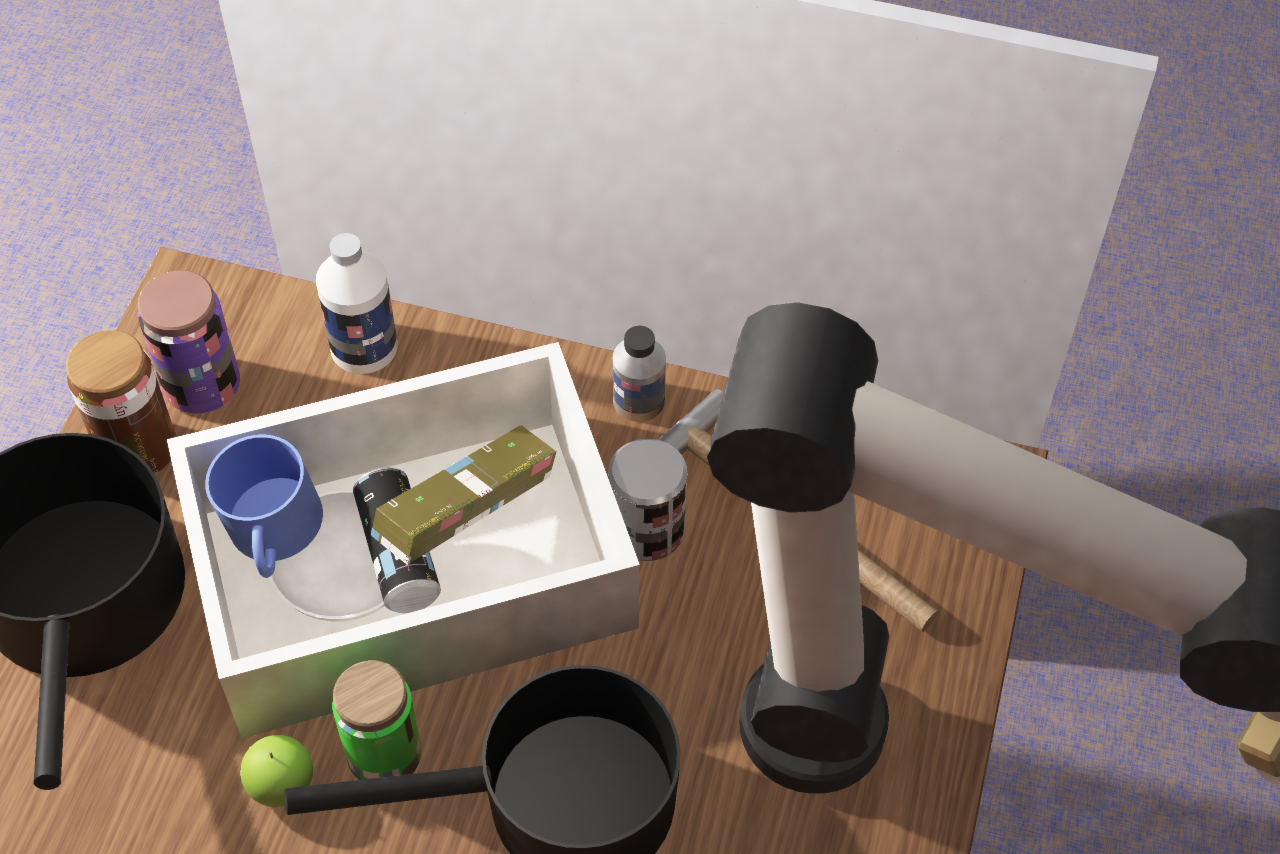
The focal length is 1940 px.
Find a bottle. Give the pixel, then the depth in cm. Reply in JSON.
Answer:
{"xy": [356, 307], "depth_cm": 191.4}

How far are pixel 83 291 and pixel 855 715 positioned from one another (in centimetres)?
196.2

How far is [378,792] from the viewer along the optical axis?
162.8 centimetres

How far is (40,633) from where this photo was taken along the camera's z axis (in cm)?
173.2

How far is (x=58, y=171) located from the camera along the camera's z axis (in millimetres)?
3346

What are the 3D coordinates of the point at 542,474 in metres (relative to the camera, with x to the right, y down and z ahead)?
(-0.094, 0.046, 1.878)

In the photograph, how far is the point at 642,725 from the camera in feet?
5.76

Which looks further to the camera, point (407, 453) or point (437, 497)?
point (407, 453)

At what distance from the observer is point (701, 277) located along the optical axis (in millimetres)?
2289

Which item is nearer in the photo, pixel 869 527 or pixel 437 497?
pixel 437 497

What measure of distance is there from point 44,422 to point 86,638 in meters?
1.38

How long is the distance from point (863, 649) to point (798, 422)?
15.74 inches

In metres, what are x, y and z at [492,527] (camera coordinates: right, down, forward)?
(-0.144, 0.098, 1.899)

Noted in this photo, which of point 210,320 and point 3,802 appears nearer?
point 3,802

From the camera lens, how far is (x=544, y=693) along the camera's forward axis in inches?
68.19

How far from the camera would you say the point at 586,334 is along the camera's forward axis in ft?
8.03

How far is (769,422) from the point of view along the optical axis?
131.3 centimetres

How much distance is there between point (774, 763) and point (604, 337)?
0.84 m
